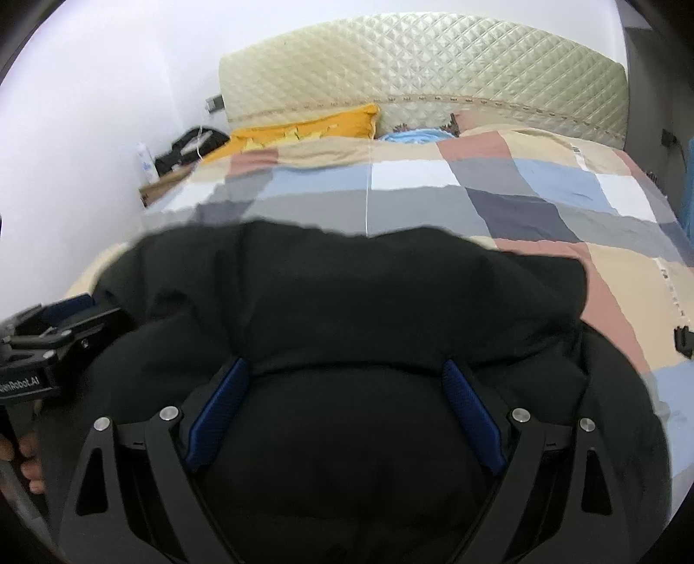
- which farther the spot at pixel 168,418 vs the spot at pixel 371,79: The spot at pixel 371,79
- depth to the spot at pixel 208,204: 597 mm
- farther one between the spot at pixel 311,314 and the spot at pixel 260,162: The spot at pixel 260,162
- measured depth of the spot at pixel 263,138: 791 mm
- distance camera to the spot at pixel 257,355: 112 mm
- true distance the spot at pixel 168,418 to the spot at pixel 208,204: 659 mm
